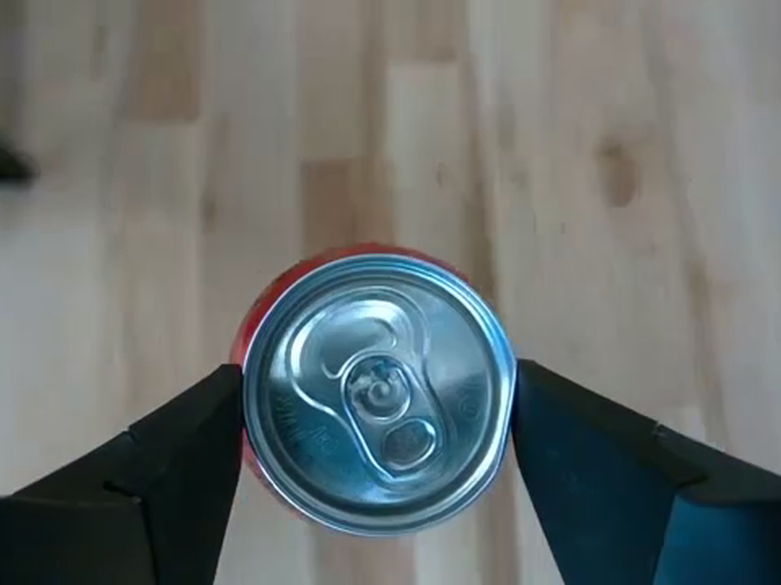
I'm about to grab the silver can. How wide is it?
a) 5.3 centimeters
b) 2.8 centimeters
a

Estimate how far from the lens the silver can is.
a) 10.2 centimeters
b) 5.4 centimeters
a

